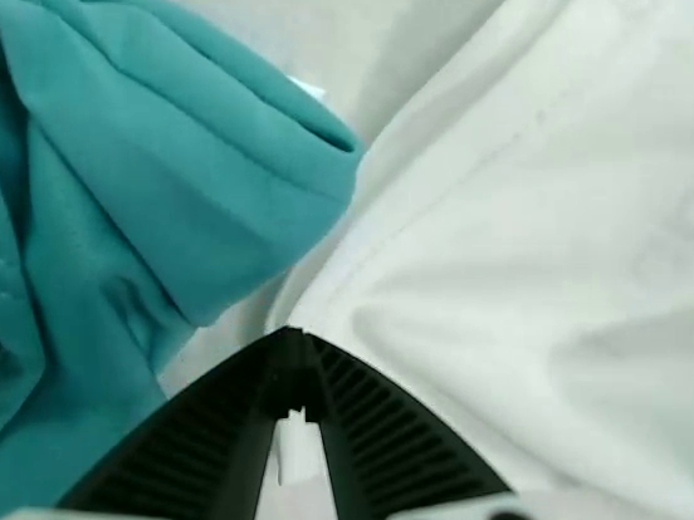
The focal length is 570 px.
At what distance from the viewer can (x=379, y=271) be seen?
145 mm

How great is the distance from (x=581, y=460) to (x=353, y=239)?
0.096 m

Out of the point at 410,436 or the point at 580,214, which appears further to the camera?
the point at 580,214

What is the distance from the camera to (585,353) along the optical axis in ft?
0.523

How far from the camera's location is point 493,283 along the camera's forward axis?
0.150m

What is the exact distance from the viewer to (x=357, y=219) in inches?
5.41

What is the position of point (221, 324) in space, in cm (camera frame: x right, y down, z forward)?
(-3.4, 1.8, 15.3)

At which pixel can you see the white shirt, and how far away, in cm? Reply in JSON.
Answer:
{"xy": [532, 251], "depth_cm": 14.8}

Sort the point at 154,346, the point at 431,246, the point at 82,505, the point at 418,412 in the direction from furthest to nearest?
the point at 431,246 > the point at 154,346 > the point at 418,412 > the point at 82,505

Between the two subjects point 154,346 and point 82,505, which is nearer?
point 82,505

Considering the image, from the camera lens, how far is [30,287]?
107mm

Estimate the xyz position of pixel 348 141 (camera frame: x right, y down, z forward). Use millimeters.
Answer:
(0, -21, 102)

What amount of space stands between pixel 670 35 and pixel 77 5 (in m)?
0.123

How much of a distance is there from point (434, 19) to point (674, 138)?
6.4 cm

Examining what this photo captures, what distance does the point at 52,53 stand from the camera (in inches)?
3.75

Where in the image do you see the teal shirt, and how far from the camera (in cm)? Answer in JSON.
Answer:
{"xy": [79, 215], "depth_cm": 10.0}

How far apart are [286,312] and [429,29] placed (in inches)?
3.00

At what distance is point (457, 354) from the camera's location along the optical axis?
0.155 metres

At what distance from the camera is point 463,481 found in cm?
8.5
